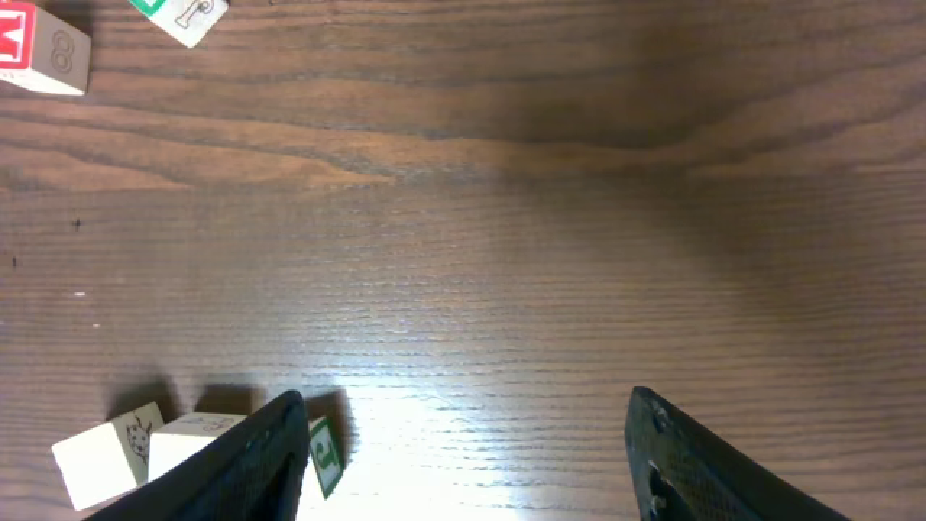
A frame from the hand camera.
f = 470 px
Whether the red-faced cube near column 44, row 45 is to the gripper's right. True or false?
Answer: False.
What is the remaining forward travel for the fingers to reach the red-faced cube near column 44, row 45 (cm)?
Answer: 15.8
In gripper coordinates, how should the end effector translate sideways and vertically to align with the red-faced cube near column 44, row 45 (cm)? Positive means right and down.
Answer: (-18.8, -7.1)
